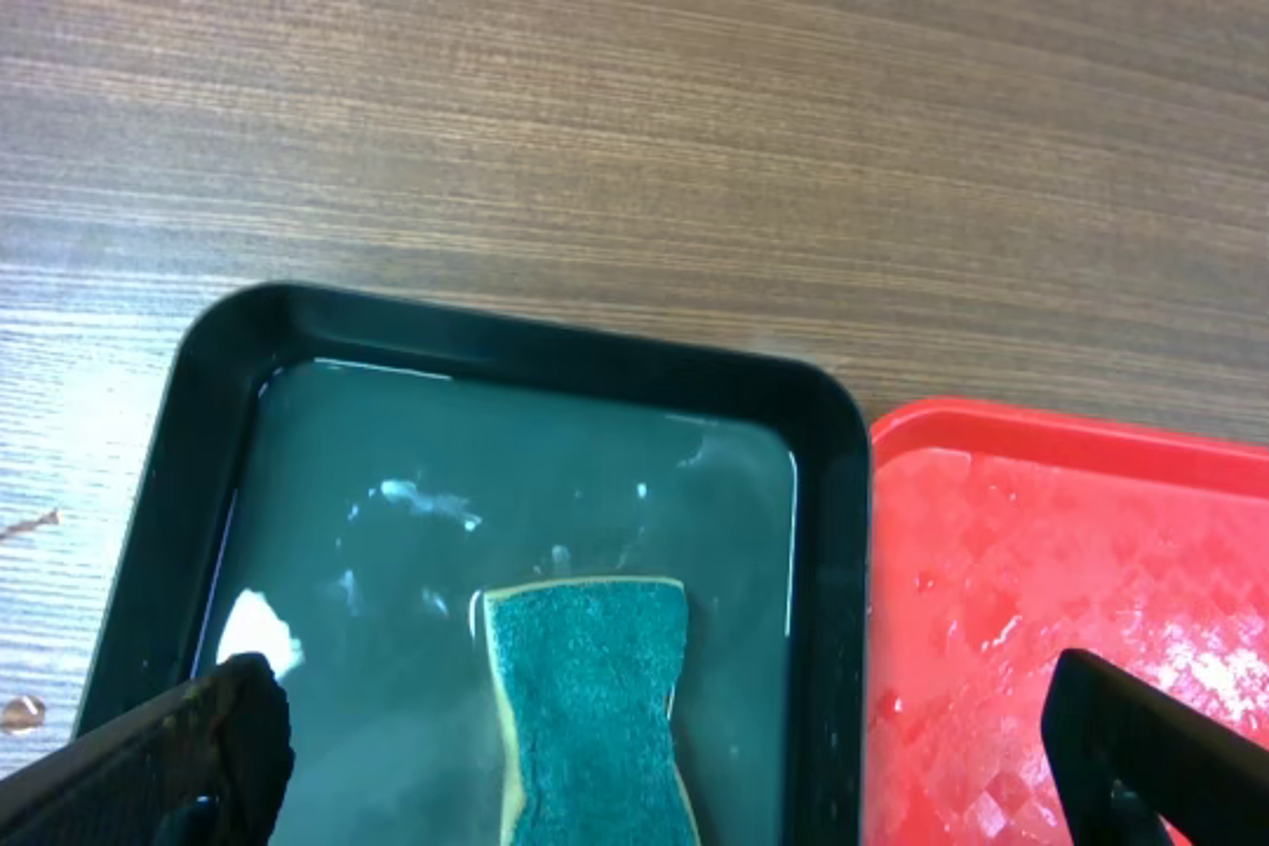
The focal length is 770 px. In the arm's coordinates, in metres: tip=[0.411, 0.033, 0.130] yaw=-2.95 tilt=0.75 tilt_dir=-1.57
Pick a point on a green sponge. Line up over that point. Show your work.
Green sponge: pixel (583, 633)
Where the gripper would land: (590, 666)
Error right in the image ≈ -0.002 m
Error up in the image ≈ 0.009 m
Image right, in the arm's axes = (cos(yaw), sin(yaw)) = (cos(-2.95), sin(-2.95)) = (-0.982, -0.190)
Image up, in the arm's axes = (-sin(yaw), cos(yaw)) = (0.190, -0.982)
Move = error right * image right + error up * image up = -0.002 * (-0.982, -0.190) + 0.009 * (0.190, -0.982) = (0.004, -0.008) m
Target = tip + move = (0.411, 0.033) + (0.004, -0.008) = (0.415, 0.025) m
Distance to move = sqrt(0.004^2 + (-0.008)^2) = 0.009 m
Lined up before the move (within 0.02 m)? 0.009 < 0.02, so yes
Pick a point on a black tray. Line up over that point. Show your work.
Black tray: pixel (280, 325)
Where the gripper would land: (590, 666)
Error right in the image ≈ -0.089 m
Error up in the image ≈ 0.091 m
Image right, in the arm's axes = (cos(yaw), sin(yaw)) = (cos(-2.95), sin(-2.95)) = (-0.982, -0.190)
Image up, in the arm's axes = (-sin(yaw), cos(yaw)) = (0.190, -0.982)
Move = error right * image right + error up * image up = -0.089 * (-0.982, -0.190) + 0.091 * (0.190, -0.982) = (0.105, -0.072) m
Target = tip + move = (0.411, 0.033) + (0.105, -0.072) = (0.516, -0.039) m
Distance to move = sqrt(0.105^2 + (-0.072)^2) = 0.127 m
Lined up before the move (within 0.02 m)? 0.127 >= 0.02, so no
